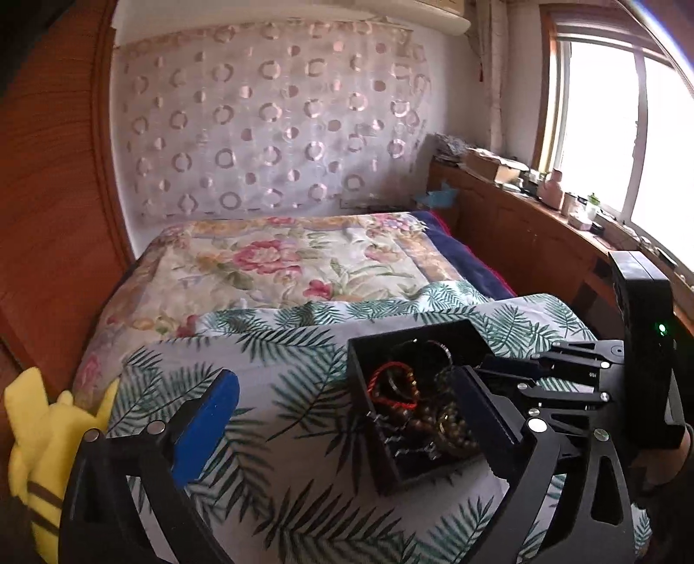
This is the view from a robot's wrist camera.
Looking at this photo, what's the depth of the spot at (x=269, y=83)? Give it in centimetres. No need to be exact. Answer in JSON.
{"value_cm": 130}
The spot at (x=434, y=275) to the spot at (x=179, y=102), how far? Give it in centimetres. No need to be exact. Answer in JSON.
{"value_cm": 190}
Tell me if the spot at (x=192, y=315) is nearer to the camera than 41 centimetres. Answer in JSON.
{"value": false}
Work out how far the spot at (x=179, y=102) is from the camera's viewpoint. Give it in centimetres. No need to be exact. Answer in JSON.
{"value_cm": 117}
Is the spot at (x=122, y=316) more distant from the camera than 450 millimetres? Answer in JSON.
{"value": true}
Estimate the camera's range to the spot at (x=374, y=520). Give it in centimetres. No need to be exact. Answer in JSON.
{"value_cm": 15}
